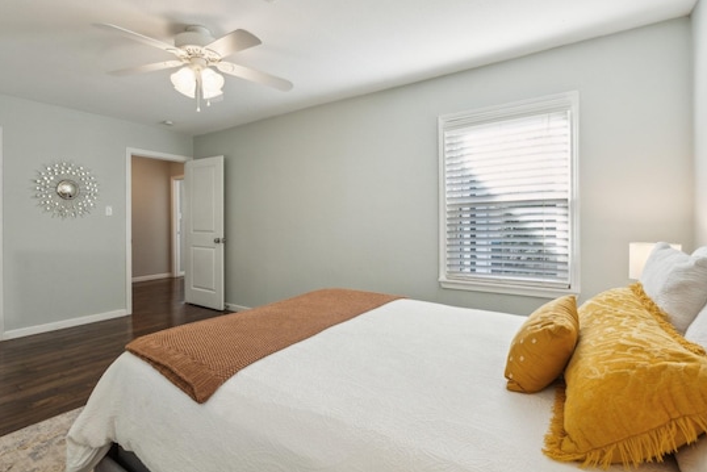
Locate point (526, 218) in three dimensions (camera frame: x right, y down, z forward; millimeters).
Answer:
(1344, -137, 2955)

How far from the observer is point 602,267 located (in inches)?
107

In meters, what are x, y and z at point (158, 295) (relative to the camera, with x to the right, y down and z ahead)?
(-3.16, 0.95, 5.72)

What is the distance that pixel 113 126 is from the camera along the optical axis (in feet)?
14.0

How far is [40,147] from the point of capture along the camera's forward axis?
3.69 metres

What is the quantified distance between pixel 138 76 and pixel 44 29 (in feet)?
2.82

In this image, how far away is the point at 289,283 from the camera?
4337 mm

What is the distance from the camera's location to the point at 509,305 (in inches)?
120

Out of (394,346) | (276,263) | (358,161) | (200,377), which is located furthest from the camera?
(276,263)

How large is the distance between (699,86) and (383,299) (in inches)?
89.4

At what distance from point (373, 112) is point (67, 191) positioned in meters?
3.51

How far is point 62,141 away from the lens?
3854 millimetres

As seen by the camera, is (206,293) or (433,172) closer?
(433,172)

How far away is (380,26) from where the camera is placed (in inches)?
94.7

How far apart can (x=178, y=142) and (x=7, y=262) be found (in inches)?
96.1

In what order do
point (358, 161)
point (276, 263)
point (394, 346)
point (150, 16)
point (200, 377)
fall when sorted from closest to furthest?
point (200, 377) → point (394, 346) → point (150, 16) → point (358, 161) → point (276, 263)

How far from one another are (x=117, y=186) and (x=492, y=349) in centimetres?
462

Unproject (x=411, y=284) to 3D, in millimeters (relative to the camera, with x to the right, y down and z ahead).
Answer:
(537, 455, 3494)

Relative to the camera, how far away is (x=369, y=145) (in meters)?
3.69

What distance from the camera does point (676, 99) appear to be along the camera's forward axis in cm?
245

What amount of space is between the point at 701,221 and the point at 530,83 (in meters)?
1.42

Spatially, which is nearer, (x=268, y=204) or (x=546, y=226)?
(x=546, y=226)
